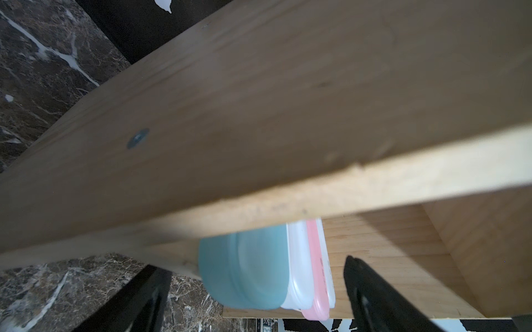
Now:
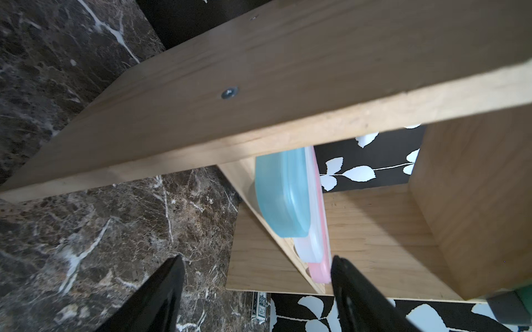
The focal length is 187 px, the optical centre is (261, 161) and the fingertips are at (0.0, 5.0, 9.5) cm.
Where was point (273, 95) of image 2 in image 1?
[176, 148]
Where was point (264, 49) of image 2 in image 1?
[199, 68]
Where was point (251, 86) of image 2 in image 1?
[164, 128]
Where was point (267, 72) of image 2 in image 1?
[188, 105]
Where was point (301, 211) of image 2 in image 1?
[263, 280]
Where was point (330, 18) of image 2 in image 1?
[276, 19]
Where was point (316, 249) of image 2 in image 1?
[301, 298]
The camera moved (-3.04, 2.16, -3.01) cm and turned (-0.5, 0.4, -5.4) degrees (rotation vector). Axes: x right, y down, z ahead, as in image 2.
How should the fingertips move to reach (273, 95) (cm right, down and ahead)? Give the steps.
Same point in image 1: (176, 148)
Lens distortion: small
Without the rotation = (176, 148) rotated by (0.5, -0.4, 5.4) degrees = (176, 138)
Disparity in x = 176 - 273 = -97 px
Pixels from centre = 176 - 261 = -85 px
Depth = (focal length * move right - pixels from centre * move ahead) / disparity = (187 * (-3.04) - (-85) * (-3.01)) / (-97) = (-568.48 - 255.85) / (-97) = -824.33 / (-97) = 8.5 cm
Right of the camera ≈ 0.5 cm
Down from the camera ≈ -2.8 cm
Offset = (right, down, depth) - fingertips = (0.5, -2.8, 8.5) - (0.0, 5.0, 9.5) = (0.5, -7.8, -1.0) cm
If I closed now, would that point be between the fingertips? no
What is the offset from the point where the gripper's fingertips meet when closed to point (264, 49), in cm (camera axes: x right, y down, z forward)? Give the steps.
Same point in image 1: (199, 68)
Lens distortion: small
Without the rotation = (199, 68) rotated by (0.5, -0.4, 5.4) degrees = (206, 60)
Disparity in x = 206 - 264 = -58 px
Pixels from centre = 206 - 261 = -55 px
Depth = (focal length * move right - pixels from centre * move ahead) / disparity = (187 * (-3.04) - (-55) * (-3.01)) / (-58) = (-568.48 - 165.55) / (-58) = -734.03 / (-58) = 12.7 cm
Right of the camera ≈ 0.2 cm
Down from the camera ≈ -7.1 cm
Offset = (right, down, depth) - fingertips = (0.2, -7.1, 12.7) - (0.0, 5.0, 9.5) = (0.2, -12.1, 3.2) cm
If I closed now, would that point be between the fingertips? no
